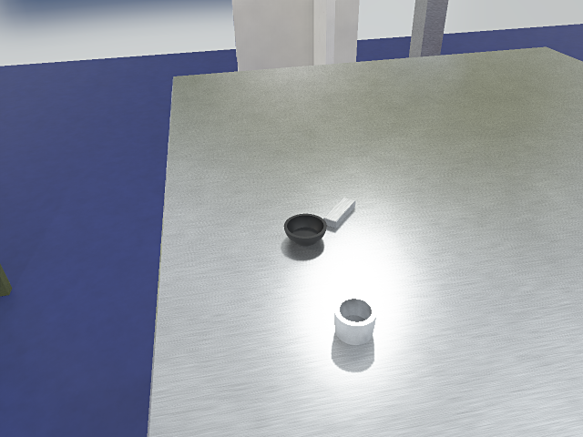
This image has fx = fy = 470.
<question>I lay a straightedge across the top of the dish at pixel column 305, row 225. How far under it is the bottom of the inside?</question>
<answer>About 0.6 in.</answer>
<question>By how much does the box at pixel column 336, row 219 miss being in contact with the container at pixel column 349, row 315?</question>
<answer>About 5.7 in.</answer>
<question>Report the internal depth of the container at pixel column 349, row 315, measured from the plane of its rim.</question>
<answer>About 0.8 in.</answer>
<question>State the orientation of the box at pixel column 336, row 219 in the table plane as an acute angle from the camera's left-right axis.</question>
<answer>About 59°.</answer>
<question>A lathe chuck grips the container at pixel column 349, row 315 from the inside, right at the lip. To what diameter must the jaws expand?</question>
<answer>About 1.2 in.</answer>
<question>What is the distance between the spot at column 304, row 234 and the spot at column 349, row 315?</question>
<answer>About 5.5 in.</answer>
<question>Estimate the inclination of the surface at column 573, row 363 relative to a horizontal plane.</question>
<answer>About 0°.</answer>
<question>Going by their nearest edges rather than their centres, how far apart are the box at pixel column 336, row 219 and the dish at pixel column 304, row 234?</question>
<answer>About 0.5 in.</answer>
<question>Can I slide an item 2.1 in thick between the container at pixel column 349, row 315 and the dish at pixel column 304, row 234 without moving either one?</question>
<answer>Yes.</answer>
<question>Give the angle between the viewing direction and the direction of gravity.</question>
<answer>About 56°.</answer>
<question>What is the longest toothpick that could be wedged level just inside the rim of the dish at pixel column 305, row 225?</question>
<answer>About 1.7 in.</answer>
